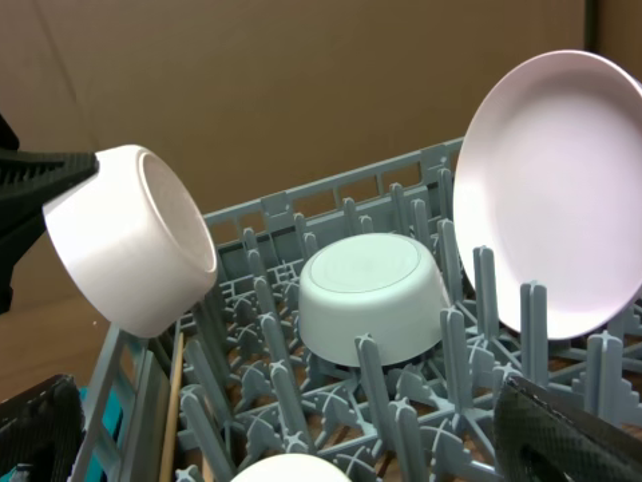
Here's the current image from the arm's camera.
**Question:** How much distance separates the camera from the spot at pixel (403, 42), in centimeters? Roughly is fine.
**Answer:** ~55 cm

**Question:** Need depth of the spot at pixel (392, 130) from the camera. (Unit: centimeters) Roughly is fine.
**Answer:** ~59 cm

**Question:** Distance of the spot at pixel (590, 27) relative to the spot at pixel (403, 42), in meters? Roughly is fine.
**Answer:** ~0.25 m

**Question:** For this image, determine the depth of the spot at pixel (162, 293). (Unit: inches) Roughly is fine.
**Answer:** ~8 in

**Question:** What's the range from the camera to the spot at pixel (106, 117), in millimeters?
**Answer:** ~517 mm

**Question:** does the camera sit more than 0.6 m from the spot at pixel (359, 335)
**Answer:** No

